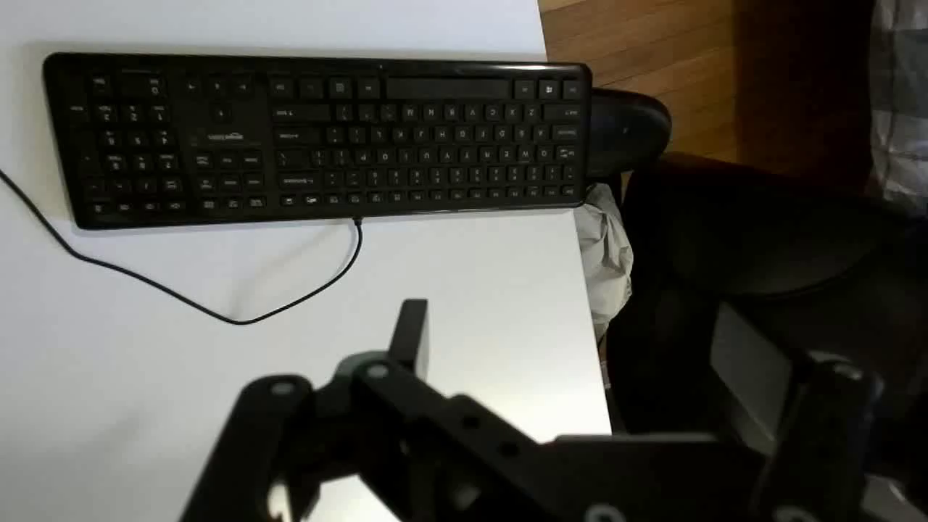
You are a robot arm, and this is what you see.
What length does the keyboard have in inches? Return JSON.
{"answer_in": 17.7}
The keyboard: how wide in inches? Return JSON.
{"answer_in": 5.4}
